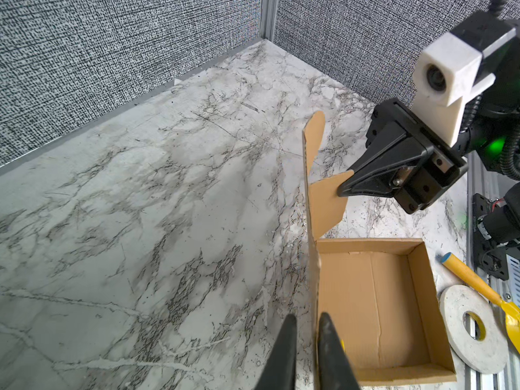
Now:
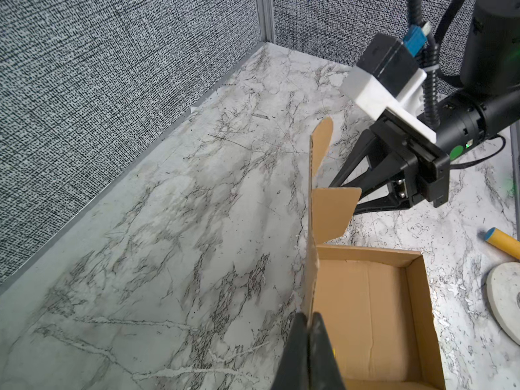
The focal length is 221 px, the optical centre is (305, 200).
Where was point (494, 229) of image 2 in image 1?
[450, 254]
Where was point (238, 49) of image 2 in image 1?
[235, 37]
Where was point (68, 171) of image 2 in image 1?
[8, 109]
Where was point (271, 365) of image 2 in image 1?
[230, 363]
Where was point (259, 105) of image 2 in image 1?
[250, 95]
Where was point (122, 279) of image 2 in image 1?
[59, 248]
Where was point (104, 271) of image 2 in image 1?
[36, 236]
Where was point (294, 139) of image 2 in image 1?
[281, 137]
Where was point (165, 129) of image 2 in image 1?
[141, 94]
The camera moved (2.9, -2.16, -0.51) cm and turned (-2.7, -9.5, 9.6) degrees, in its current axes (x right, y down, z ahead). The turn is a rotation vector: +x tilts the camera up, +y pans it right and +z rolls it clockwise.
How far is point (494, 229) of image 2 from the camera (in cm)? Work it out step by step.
Match in image 1: (450, 254)
Lens distortion: small
Corrected for the turn = (450, 254) rotated by (2.7, 9.5, -9.6) degrees = (515, 218)
Parallax in x = 515 - 494 = 21 px
Pixels from centre = 515 - 305 = 210 px
Depth = (focal length × move right - pixels from centre × move ahead) / parallax = (221 × 2.9 - 210 × (-0.51)) / 21 = (640.9 - (-107.1)) / 21 = 748 / 21 = 35.6 cm
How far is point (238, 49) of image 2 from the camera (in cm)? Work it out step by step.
Match in image 1: (235, 37)
Lens distortion: small, but non-square pixels can throw off triangulation
Estimated depth ≈ 64.3 cm
